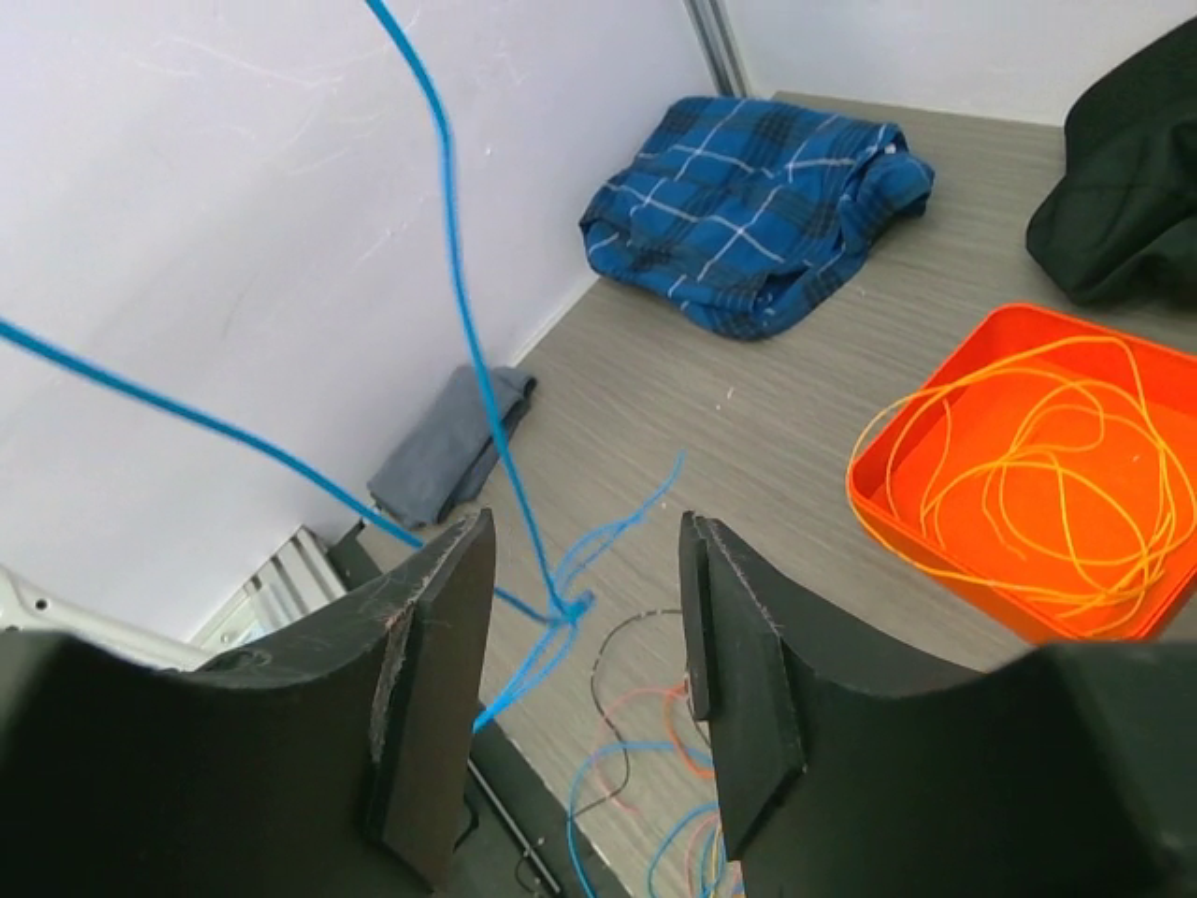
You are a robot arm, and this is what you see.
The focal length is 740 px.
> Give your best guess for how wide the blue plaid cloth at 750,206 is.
25cm
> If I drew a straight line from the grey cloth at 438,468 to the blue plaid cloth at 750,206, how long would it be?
40cm
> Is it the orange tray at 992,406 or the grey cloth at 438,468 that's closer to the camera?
the orange tray
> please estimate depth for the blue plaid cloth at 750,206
70cm
